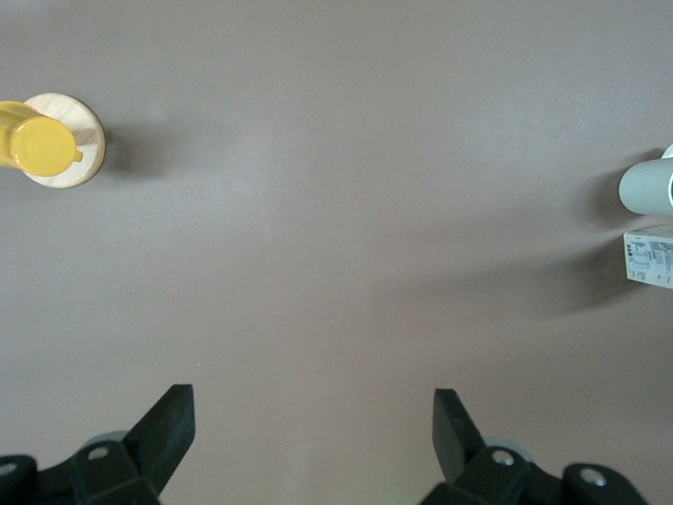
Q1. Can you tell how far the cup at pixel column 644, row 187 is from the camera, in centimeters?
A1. 53.9 centimeters

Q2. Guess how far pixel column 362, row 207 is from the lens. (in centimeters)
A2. 59.7 centimeters

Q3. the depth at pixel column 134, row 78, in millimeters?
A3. 572 millimeters

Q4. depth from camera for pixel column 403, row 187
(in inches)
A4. 23.4 inches

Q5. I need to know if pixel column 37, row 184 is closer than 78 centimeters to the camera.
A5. Yes

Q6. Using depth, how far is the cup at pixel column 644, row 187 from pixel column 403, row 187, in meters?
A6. 0.319 meters

